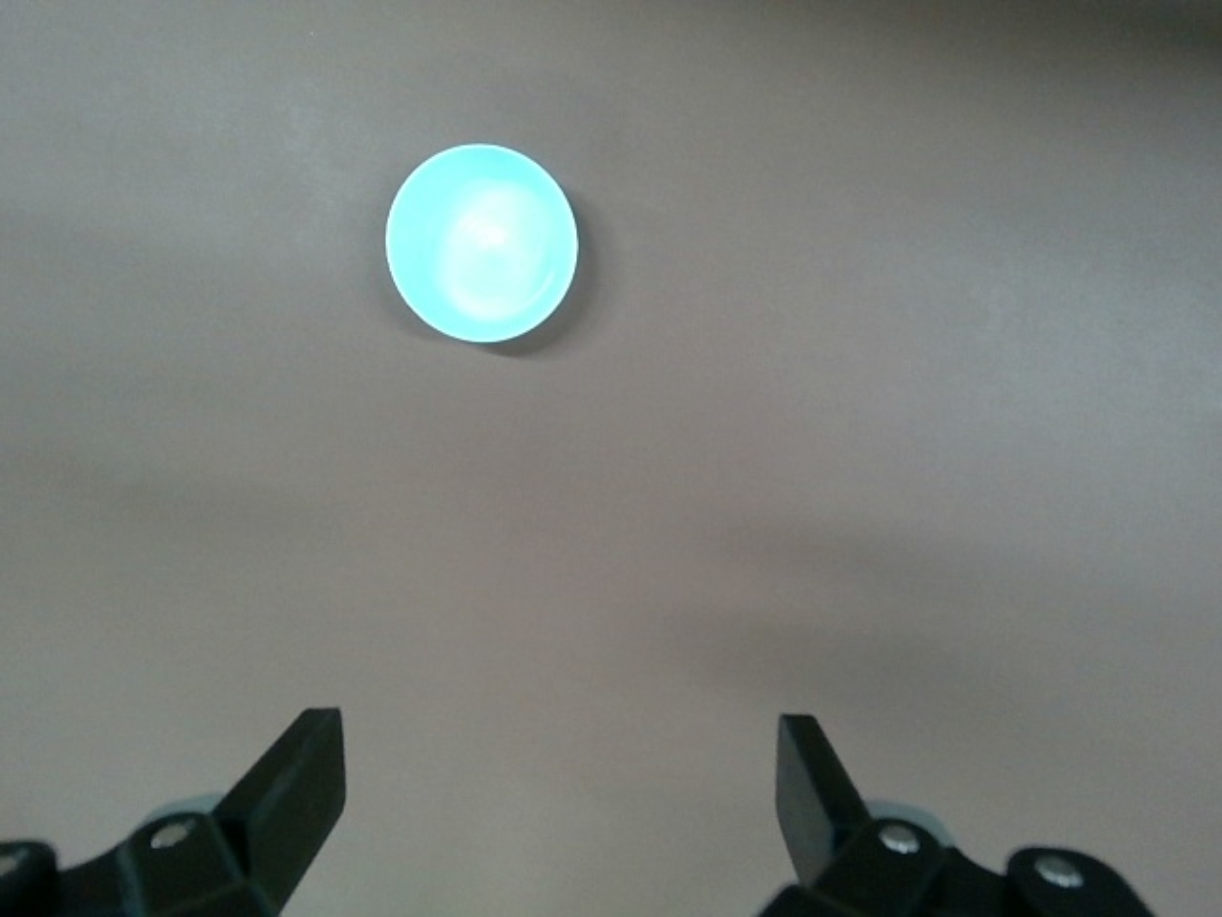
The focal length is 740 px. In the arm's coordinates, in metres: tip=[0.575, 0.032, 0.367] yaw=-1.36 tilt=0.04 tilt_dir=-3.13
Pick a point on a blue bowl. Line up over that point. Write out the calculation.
Blue bowl: pixel (482, 228)
Where the gripper would land: (599, 466)
Gap right in the picture ≈ -0.075 m
Gap up in the picture ≈ 0.164 m
Picture right, in the arm's axes = (cos(yaw), sin(yaw)) = (cos(-1.36), sin(-1.36)) = (0.209, -0.978)
Picture up, in the arm's axes = (-sin(yaw), cos(yaw)) = (0.978, 0.209)
Move = gap right · picture right + gap up · picture up = -0.075 · (0.209, -0.978) + 0.164 · (0.978, 0.209) = (0.145, 0.108) m
New position = tip + move = (0.575, 0.032) + (0.145, 0.108) = (0.720, 0.140) m
Distance to move = √(0.145² + 0.108²) = 0.181 m
Lined up before the move (within 0.02 m)? 0.181 ≥ 0.02, so no
